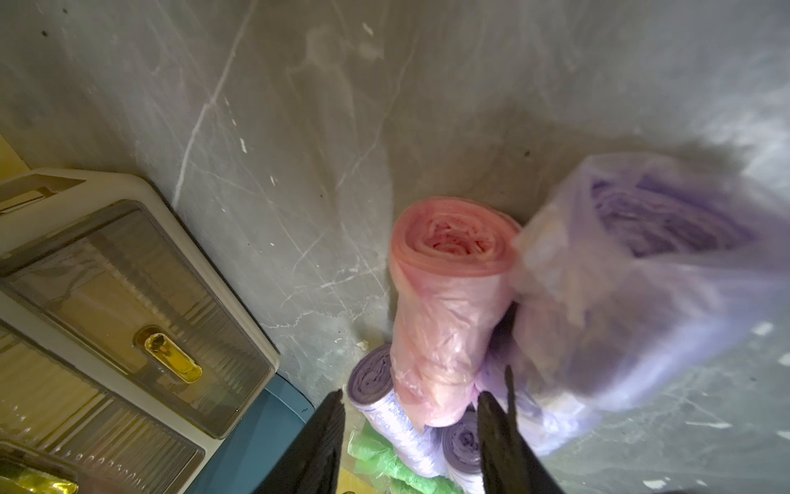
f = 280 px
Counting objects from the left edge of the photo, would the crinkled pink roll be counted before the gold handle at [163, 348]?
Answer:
no
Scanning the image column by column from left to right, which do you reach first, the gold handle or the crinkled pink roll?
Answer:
the gold handle
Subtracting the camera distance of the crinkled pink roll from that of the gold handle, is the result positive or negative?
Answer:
positive
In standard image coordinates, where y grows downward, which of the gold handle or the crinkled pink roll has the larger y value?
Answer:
the gold handle
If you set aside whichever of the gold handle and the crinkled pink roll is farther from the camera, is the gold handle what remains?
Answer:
no
